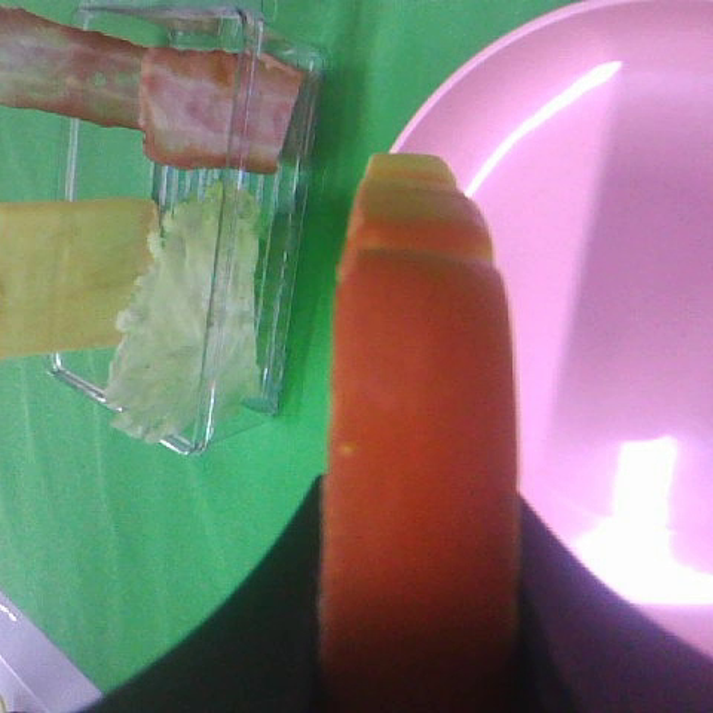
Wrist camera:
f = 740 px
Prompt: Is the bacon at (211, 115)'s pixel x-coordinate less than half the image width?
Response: yes

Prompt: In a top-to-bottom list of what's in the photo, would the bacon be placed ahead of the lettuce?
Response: yes

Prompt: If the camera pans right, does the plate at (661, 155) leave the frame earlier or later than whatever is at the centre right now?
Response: later

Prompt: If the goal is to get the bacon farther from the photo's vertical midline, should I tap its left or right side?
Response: right

